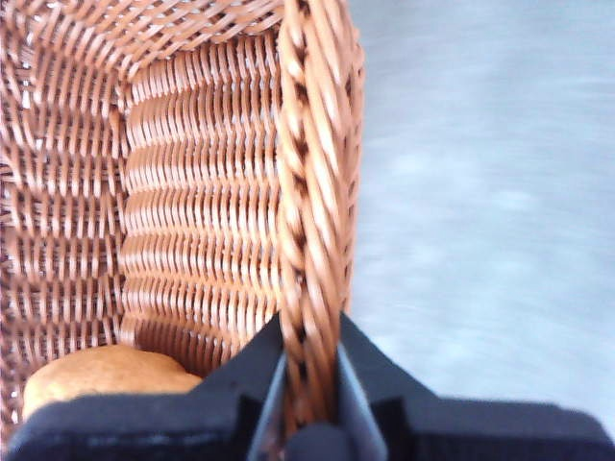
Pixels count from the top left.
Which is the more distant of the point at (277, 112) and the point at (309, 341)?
The point at (277, 112).

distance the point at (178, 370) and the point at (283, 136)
0.143 m.

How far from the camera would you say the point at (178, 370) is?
0.201 m.

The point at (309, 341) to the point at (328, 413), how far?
0.018 m.

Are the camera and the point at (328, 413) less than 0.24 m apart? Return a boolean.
True

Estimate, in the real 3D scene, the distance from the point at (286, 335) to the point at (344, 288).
0.020 m.

